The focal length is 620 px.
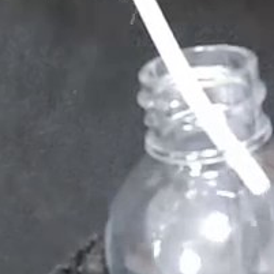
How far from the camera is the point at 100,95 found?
0.17 metres

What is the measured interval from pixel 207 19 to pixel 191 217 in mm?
77

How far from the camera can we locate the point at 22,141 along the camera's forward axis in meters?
0.18

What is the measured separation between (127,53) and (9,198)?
2.05 inches

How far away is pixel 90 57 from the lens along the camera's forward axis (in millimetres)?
175

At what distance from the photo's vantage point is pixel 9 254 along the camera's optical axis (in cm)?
18.1

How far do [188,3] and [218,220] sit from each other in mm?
81

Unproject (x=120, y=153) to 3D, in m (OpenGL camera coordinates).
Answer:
(-0.005, -0.005, -0.176)

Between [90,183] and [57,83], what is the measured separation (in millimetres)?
29

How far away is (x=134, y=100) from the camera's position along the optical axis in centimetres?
17.4

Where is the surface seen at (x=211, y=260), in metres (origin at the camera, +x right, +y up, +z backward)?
(0.013, -0.022, -0.108)

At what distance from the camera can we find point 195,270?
4.26 inches

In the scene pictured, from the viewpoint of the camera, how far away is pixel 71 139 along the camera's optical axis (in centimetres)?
17.7

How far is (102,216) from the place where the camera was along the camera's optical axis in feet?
0.58

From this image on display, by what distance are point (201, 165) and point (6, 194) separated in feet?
0.27

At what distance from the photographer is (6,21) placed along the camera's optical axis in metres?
0.18

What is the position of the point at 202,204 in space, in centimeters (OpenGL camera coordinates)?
(1.2, -1.2, -11.1)
